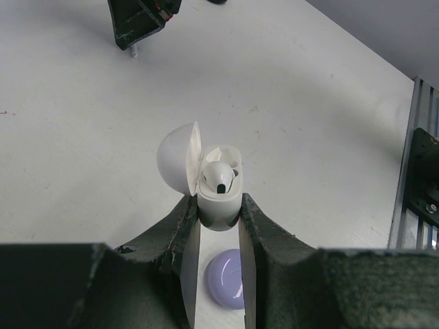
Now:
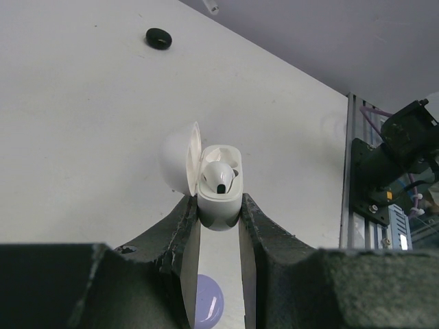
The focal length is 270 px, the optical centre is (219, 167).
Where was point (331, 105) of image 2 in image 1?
[394, 87]
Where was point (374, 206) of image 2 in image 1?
[432, 206]
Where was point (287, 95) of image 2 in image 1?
[347, 70]
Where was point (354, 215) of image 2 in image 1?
[408, 212]
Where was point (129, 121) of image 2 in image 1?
[178, 76]
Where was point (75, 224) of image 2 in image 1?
[116, 177]
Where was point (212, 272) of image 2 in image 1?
hidden
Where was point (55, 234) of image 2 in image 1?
[95, 184]
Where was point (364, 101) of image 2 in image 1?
[432, 87]
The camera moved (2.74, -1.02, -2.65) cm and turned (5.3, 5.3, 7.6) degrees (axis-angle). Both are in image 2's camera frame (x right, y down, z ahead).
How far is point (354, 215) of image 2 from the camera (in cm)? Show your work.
In image 1: (408, 212)
Lens distortion: small
Corrected for the turn = (408, 212) rotated by (-5.3, -5.3, -7.6) degrees = (381, 212)
Shift in x = 381 - 354 = 27 px
Pixels from centre = 381 - 219 = 162 px
Depth = (focal length × move right - pixels from centre × move ahead) / shift = (270 × 2.74 - 162 × (-2.65)) / 27 = (739.8 - (-429.3)) / 27 = 1169.1 / 27 = 43.3 cm
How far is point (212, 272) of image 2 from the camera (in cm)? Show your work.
In image 1: hidden, so can't triangulate
Depth by eye ≈ 28.5 cm
